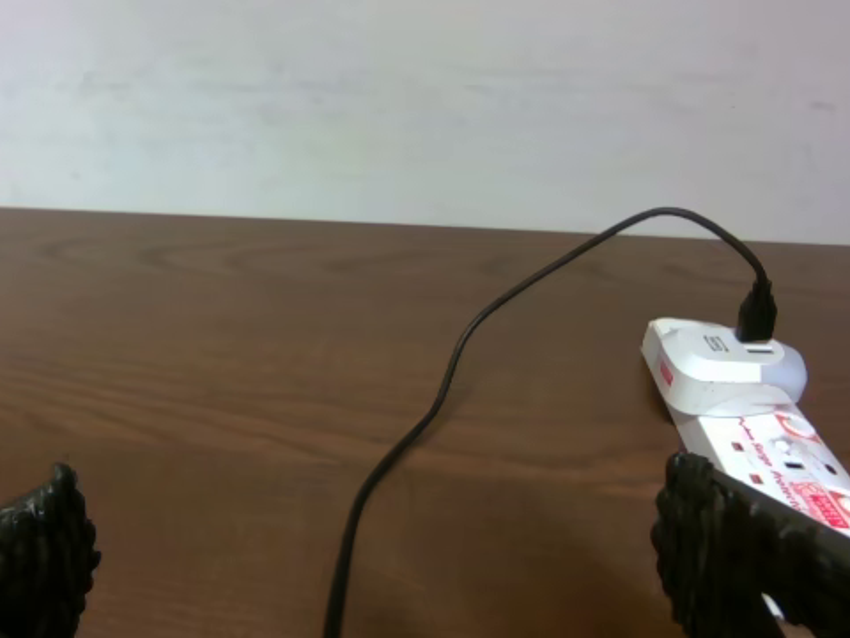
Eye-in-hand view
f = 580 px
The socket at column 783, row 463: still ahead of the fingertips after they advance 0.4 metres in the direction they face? No.
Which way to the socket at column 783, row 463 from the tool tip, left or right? right
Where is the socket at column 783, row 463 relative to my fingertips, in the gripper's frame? Right by 0.209 metres, down by 0.112 metres, forward by 0.156 metres.
